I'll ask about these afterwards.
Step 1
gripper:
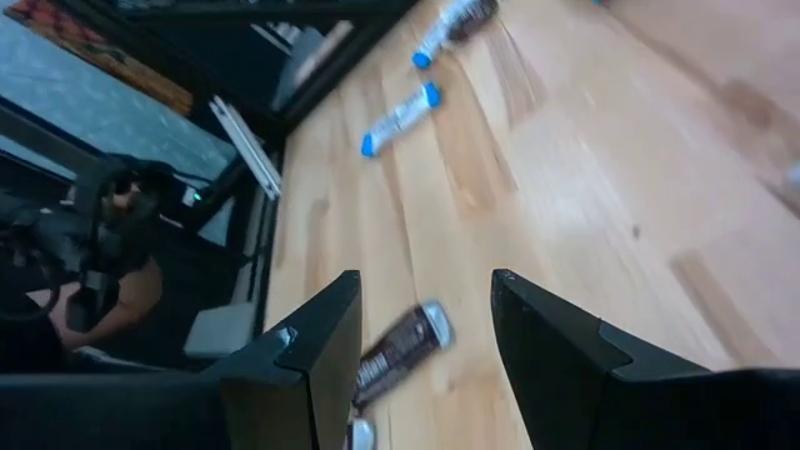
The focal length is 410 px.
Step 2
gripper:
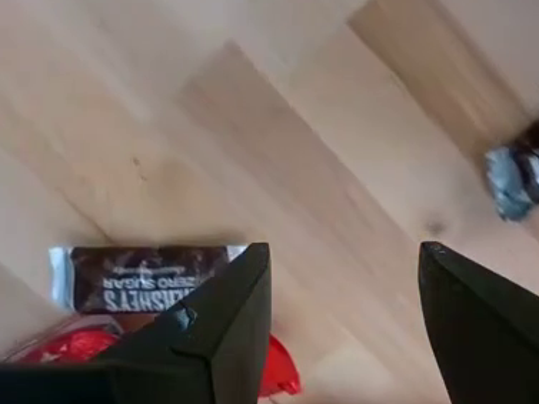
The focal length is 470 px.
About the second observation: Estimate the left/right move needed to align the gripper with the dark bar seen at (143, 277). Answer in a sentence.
The left/right gap between the gripper fingers and the dark bar seen at (143, 277) measures 0.072 meters left.
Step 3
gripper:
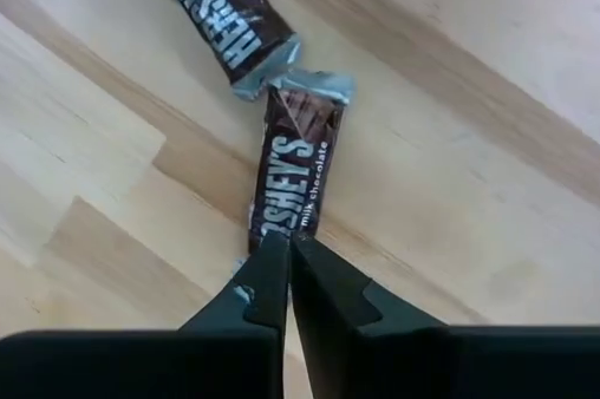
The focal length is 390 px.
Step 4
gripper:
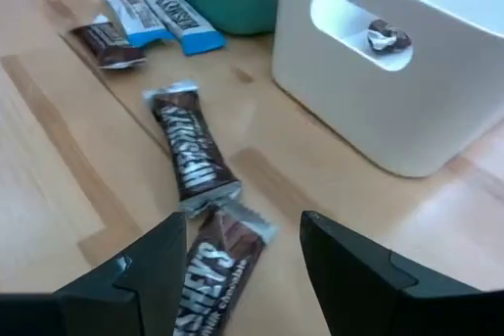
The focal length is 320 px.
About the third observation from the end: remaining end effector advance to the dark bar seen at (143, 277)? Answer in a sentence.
The approach-axis offset between the TCP and the dark bar seen at (143, 277) is 0.051 meters.
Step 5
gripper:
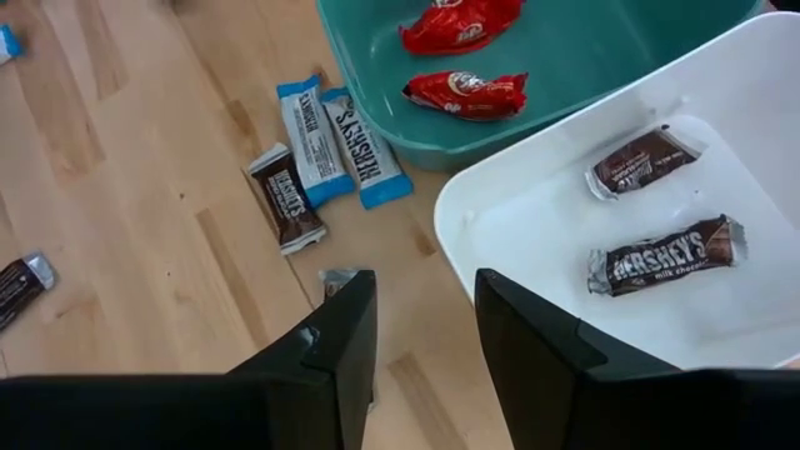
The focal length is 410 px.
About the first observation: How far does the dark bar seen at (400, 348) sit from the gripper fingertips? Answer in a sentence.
The distance separating the dark bar seen at (400, 348) from the fingertips is 0.143 meters.
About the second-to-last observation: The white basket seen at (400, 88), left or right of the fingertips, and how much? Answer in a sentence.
Measured left/right from the fingertips, the white basket seen at (400, 88) sits 0.069 meters right.
